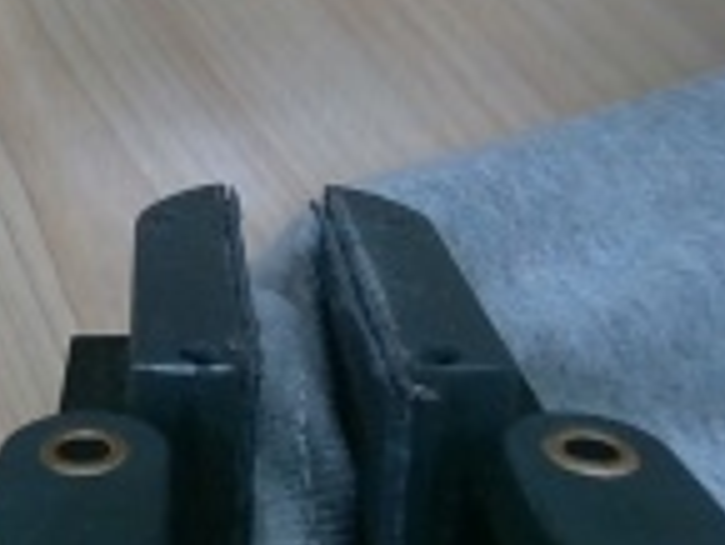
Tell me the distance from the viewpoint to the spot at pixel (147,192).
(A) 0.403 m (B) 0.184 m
B
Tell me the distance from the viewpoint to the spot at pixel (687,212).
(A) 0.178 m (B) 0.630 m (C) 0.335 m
A
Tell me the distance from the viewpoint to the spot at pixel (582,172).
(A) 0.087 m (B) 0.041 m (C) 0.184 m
C
